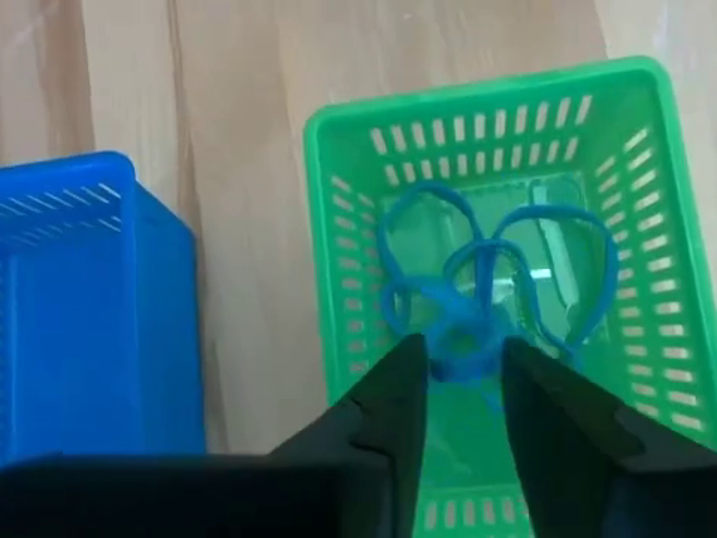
lateral move to align with the green basket at (562, 135): 0.039 m right
three-part fingertip move to the blue basket at (70, 357): 0.166 m left, 0.055 m down, 0.088 m forward
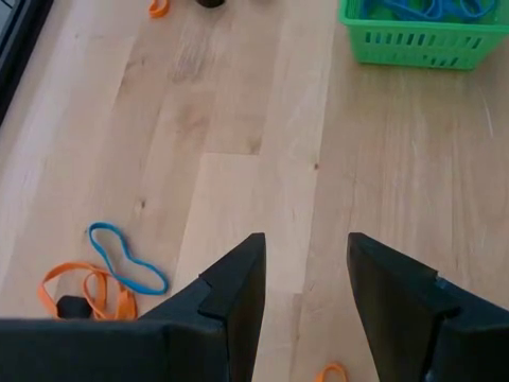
lateral move to align with the green basket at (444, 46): 0.103 m right
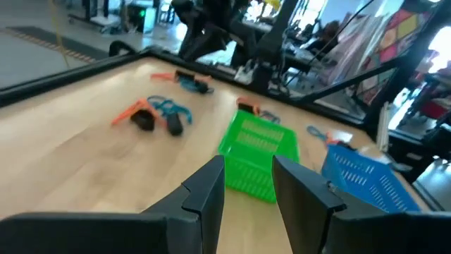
lateral move to align with the blue basket at (363, 176): 0.238 m right
